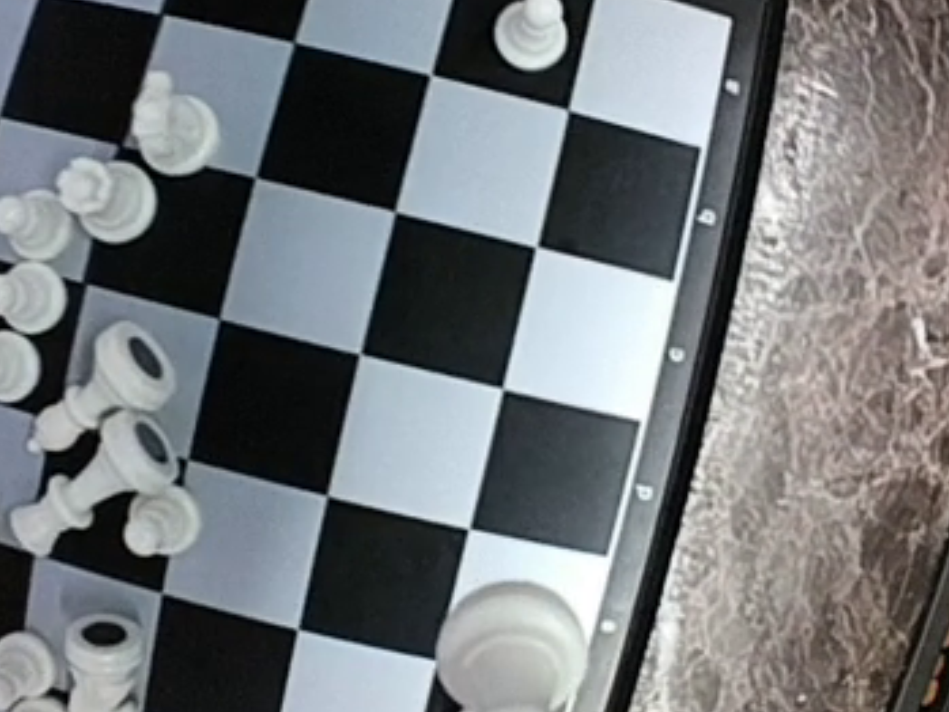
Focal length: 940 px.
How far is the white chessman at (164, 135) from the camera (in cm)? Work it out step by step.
True size ≈ 1.7 cm
Opposite edges: (146, 160), (193, 97)
Size in pixels = √((193 − 146)² + (160 − 97)²) = 79 px
Depth = focal length × true size ÷ size in pixels = 940 × 1.7 ÷ 79 = 20.2 cm
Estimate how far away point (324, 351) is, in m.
0.20
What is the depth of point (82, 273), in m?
0.19
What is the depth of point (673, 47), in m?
0.21
